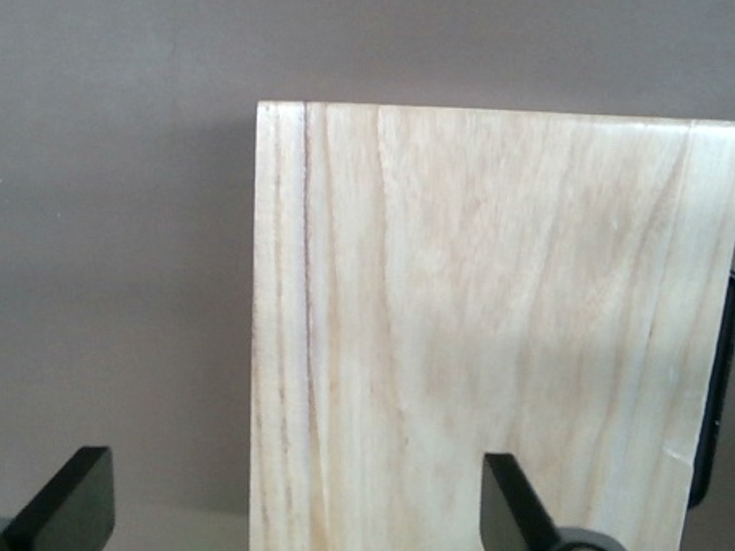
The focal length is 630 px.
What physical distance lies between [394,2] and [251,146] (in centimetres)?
17.4

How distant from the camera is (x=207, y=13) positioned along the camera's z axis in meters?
0.529

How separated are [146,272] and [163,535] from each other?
28.6cm

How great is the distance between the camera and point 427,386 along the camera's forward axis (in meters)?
0.368

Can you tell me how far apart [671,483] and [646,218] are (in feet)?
0.516

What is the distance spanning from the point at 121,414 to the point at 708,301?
534 millimetres

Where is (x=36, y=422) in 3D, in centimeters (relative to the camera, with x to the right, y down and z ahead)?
(-34.6, 15.3, 64.0)

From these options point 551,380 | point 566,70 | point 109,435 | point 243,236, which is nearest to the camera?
point 551,380

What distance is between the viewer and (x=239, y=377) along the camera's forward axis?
24.00 inches

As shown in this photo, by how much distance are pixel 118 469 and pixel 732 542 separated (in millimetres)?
603

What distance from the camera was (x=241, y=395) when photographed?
2.013 ft

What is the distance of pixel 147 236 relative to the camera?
58.2 cm

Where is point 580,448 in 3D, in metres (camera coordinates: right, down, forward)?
(0.123, 0.100, 0.371)

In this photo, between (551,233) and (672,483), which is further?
(672,483)

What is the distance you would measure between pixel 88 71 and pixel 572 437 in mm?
498

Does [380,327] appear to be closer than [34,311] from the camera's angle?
Yes

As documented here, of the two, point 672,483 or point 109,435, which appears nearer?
point 672,483

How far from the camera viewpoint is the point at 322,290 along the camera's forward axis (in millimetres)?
358

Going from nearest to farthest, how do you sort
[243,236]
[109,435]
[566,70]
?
1. [566,70]
2. [243,236]
3. [109,435]

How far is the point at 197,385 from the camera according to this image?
615 mm

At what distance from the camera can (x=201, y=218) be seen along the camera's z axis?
22.60 inches

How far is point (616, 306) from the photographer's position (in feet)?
1.144

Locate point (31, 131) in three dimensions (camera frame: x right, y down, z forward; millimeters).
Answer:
(-316, -135, 567)
